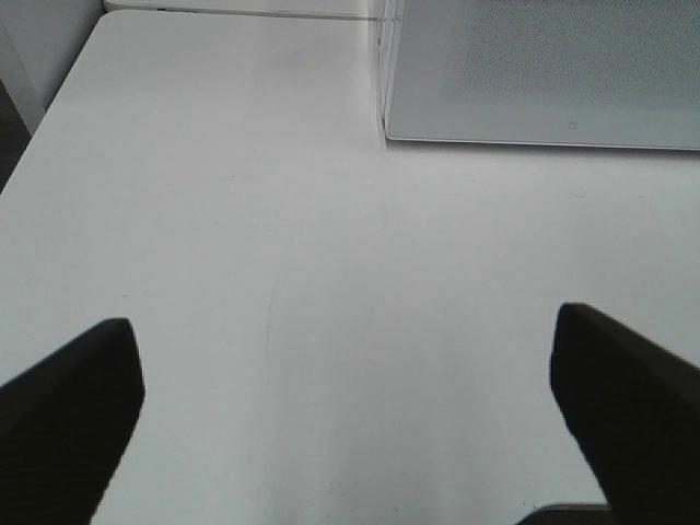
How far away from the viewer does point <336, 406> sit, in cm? about 37.4 cm
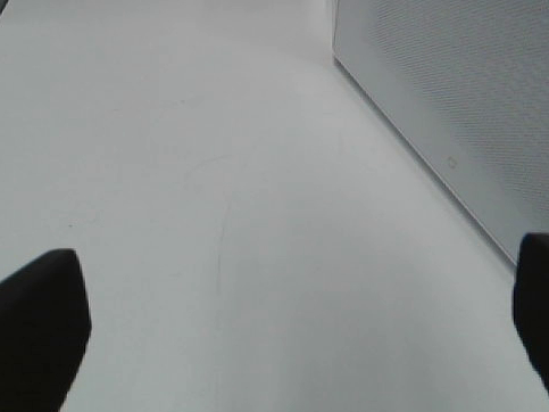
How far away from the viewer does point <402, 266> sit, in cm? about 41.2 cm
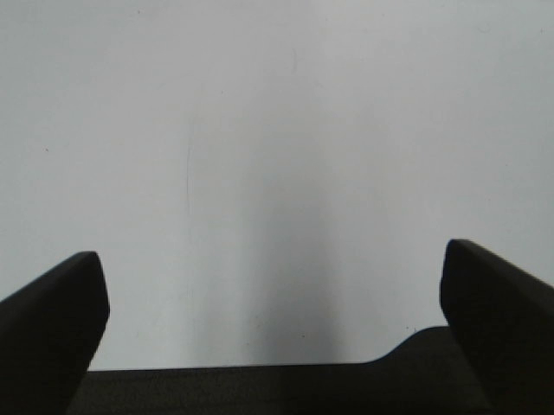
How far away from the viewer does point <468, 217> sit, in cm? about 35.9 cm
